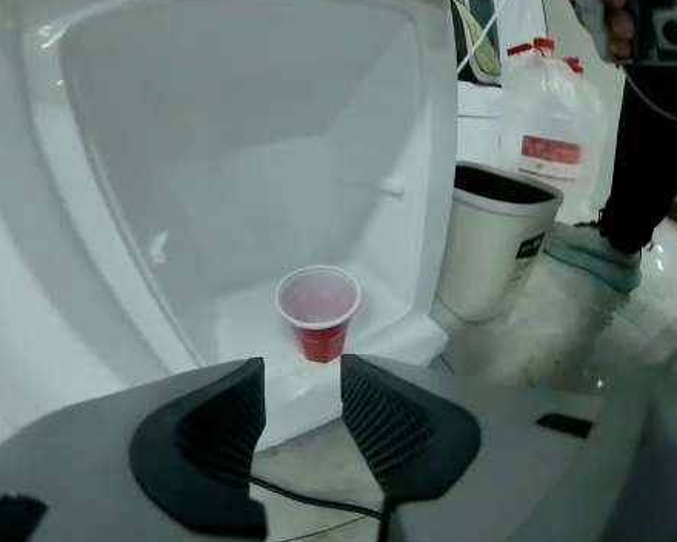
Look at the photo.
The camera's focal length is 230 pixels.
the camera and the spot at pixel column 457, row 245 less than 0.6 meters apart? Yes.
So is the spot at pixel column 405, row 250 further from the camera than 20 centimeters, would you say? Yes.
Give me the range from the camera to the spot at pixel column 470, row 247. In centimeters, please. Approx. 31.5 centimeters.
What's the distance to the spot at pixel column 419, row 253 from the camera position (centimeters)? Approx. 25.4 centimeters.
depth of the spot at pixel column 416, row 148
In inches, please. Approx. 7.9 inches.
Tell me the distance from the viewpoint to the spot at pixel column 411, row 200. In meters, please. Approx. 0.233 meters.
